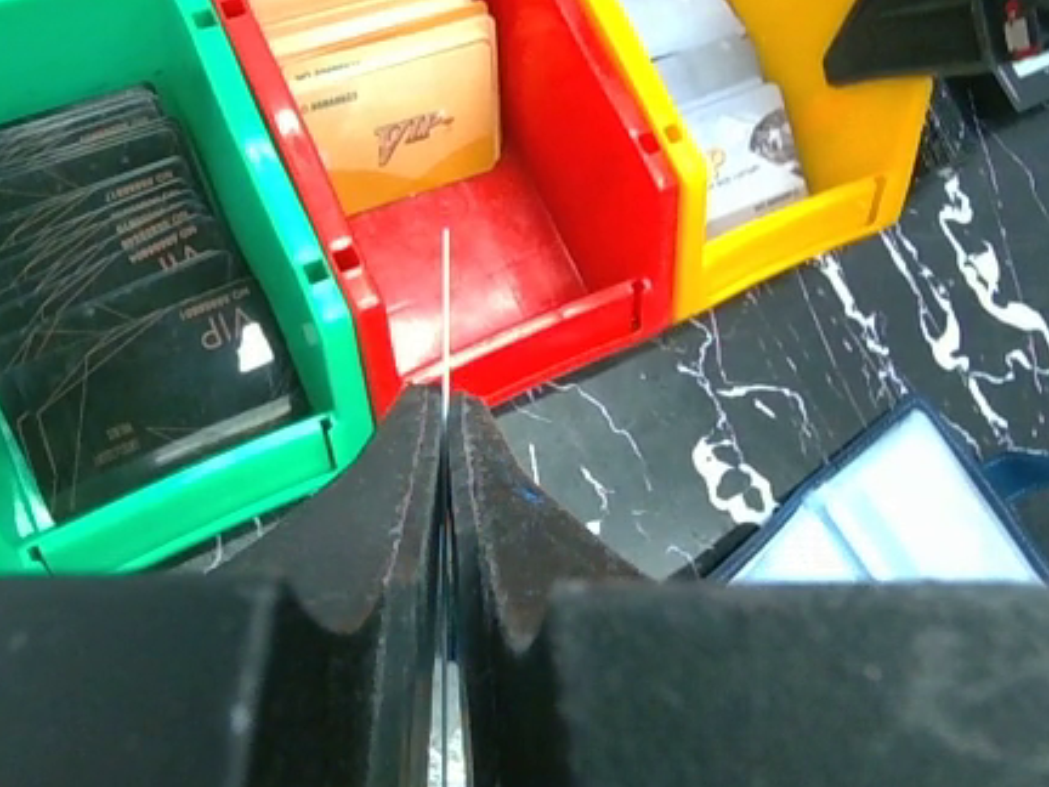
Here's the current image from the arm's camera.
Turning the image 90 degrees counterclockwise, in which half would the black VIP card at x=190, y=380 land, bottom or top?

bottom

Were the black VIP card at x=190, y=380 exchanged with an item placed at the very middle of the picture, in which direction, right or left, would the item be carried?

left

